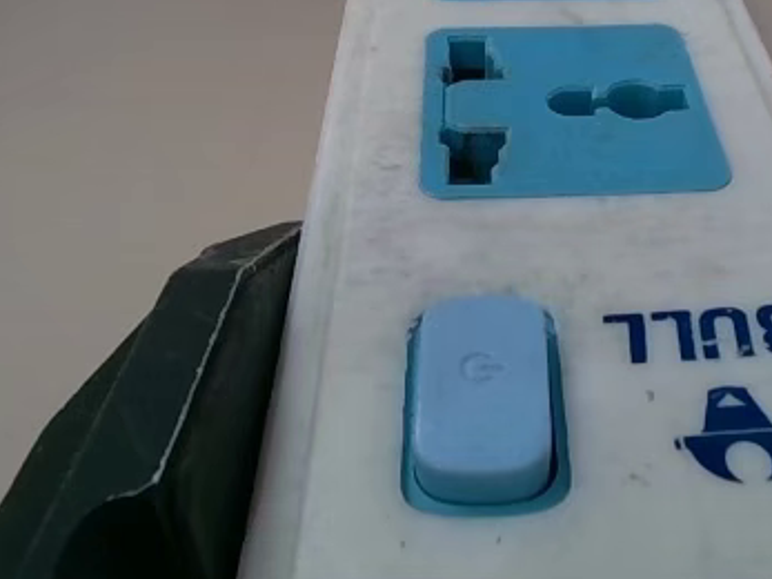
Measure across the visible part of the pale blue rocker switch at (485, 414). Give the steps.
Physical size: about 1.7 cm
Edge pixels: (485, 295), (485, 513)
Size in pixels = 513 - 295 = 218 px
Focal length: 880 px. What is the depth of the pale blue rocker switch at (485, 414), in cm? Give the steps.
Depth = focal length * physical size / size in pixels = 880 * 1.7 / 218 = 6.9 cm
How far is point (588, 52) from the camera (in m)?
0.109
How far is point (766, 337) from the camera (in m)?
0.074
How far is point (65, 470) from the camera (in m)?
0.060
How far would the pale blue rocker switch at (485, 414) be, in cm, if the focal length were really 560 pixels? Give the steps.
Depth = focal length * physical size / size in pixels = 560 * 1.7 / 218 = 4.4 cm
